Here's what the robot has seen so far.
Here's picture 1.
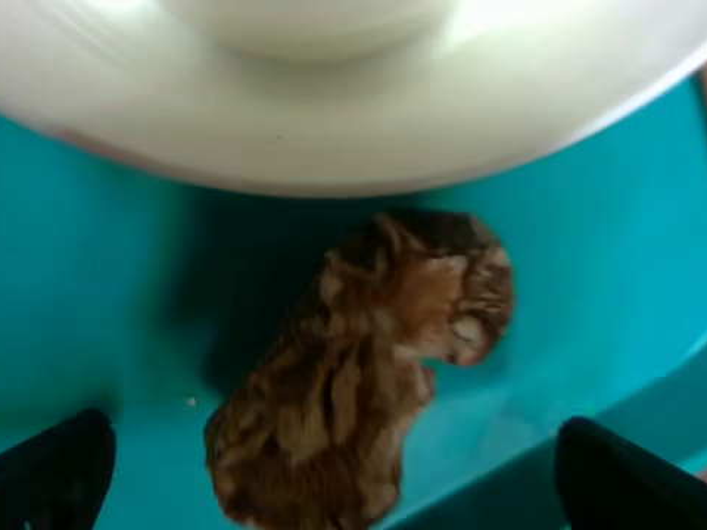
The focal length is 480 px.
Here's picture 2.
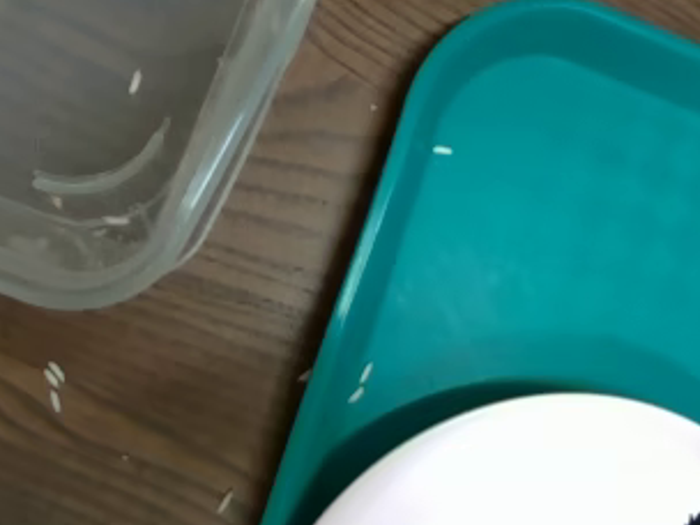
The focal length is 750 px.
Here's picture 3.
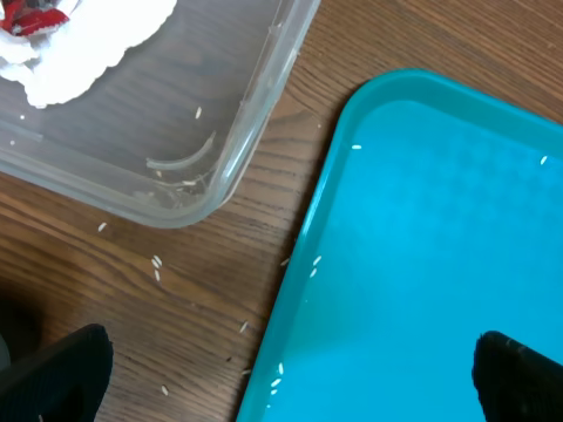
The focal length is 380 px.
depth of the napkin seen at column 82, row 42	20.1 cm
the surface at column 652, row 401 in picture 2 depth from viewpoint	25.1 cm
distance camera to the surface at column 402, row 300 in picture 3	24.0 cm
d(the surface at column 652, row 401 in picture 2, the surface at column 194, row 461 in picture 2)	15.1 cm
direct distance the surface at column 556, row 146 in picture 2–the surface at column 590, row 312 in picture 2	5.5 cm
